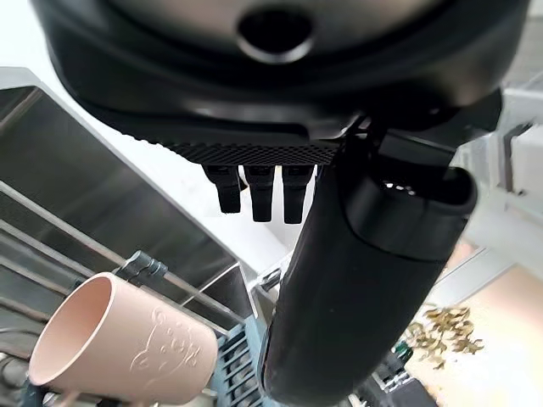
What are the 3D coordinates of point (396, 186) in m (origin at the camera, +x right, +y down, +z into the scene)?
(0.023, -0.005, 0.053)

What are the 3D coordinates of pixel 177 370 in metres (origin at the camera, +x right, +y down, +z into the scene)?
(-0.088, 0.130, 0.215)

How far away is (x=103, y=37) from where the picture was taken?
47mm

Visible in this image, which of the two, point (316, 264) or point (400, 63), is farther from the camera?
point (316, 264)

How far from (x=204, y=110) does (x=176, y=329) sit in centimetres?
21.7

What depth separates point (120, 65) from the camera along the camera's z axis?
2.01 inches

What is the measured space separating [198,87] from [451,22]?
0.05 metres

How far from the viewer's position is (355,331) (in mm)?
71

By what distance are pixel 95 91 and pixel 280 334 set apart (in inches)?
3.28

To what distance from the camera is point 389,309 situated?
65 millimetres

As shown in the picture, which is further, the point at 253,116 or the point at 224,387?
the point at 224,387

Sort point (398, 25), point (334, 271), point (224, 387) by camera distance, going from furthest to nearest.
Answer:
point (224, 387)
point (334, 271)
point (398, 25)

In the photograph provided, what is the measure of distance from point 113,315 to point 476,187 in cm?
21.9

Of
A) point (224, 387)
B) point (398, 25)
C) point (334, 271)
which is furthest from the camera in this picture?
point (224, 387)

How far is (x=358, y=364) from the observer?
7.5 centimetres

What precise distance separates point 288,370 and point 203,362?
0.18 metres

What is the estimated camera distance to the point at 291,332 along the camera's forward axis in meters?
0.08

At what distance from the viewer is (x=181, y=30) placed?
4.6 cm

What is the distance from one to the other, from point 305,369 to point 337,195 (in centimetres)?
5.7

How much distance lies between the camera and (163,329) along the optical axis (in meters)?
0.21

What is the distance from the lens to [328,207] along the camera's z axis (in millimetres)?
65

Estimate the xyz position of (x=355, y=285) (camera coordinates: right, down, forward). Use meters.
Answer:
(0.018, 0.018, 0.065)

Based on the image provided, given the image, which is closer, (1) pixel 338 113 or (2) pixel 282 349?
(1) pixel 338 113
